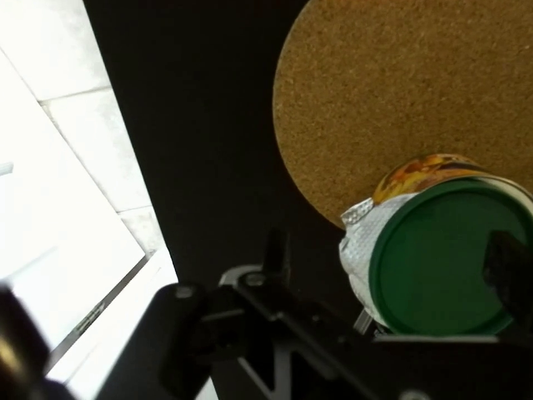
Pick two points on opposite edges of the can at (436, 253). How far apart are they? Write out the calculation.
True size: about 9.0 cm
Opposite edges: (387, 326), (491, 173)
Apparent size = sqrt((491 - 387)^2 + (326 - 173)^2) = 185 px
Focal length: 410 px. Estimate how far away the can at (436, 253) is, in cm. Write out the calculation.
Distance = focal length * true size / apparent size = 410 * 9.0 / 185 = 19.9 cm
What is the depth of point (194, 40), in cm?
24.1
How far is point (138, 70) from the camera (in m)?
0.248
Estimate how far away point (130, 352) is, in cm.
8.8
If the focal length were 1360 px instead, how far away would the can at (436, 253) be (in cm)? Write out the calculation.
Distance = focal length * true size / apparent size = 1360 * 9.0 / 185 = 66.2 cm
